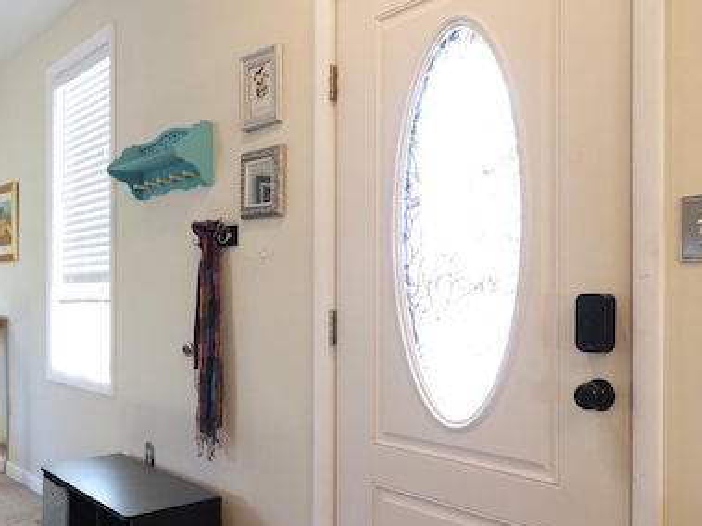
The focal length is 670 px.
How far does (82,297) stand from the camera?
349 centimetres

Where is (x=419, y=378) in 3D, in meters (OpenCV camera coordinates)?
(0.18, 0.32, 1.80)

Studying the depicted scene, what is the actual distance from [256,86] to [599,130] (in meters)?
1.27

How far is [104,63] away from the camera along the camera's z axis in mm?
3393

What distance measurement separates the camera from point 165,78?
113 inches

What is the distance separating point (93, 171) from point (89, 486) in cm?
169

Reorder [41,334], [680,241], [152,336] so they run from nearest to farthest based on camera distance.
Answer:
1. [680,241]
2. [152,336]
3. [41,334]

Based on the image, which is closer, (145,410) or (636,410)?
(636,410)

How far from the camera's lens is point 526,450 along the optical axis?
1.54 metres

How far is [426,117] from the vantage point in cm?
183

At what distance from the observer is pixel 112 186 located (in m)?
3.21

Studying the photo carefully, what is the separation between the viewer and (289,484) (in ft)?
7.05

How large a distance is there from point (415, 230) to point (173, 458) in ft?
5.07

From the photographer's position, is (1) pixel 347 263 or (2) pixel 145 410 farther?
(2) pixel 145 410

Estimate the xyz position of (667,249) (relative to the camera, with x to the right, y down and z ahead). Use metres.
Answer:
(0.61, -0.02, 1.33)

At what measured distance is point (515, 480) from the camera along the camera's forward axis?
155cm

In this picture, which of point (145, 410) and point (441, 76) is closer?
point (441, 76)

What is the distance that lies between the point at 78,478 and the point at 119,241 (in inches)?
43.9

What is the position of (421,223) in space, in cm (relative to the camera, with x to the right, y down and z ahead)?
(19, -10, 182)

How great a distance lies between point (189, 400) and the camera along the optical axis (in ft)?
8.59

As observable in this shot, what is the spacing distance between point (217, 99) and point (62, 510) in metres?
1.75

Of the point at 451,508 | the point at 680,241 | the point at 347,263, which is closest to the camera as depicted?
the point at 680,241

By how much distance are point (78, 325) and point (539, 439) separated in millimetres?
2778
